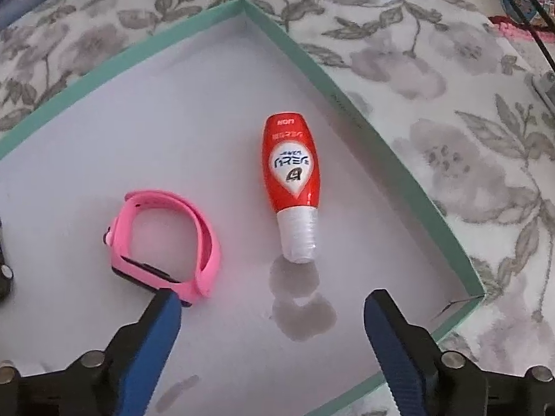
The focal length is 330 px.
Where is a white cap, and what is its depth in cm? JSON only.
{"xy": [297, 223], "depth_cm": 14.9}
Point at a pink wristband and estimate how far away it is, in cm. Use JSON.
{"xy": [118, 238], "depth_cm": 15.6}
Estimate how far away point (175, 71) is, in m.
0.21
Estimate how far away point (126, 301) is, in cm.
16.0
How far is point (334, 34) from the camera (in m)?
0.22
